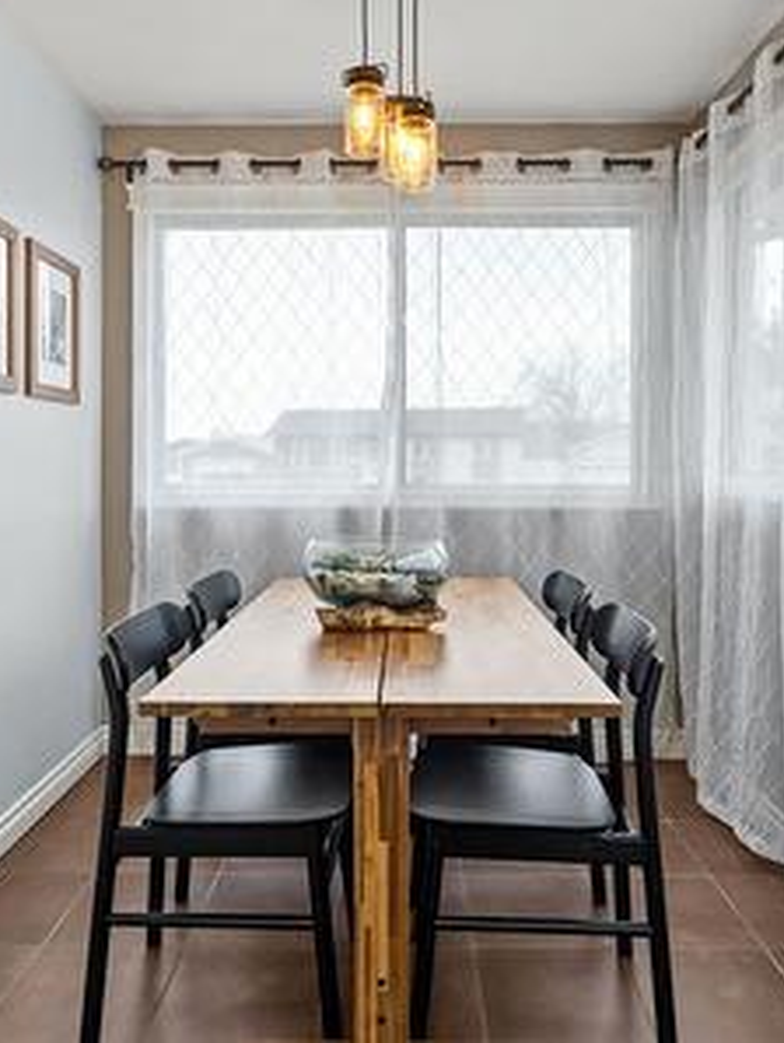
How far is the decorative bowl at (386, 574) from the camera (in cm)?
245.7
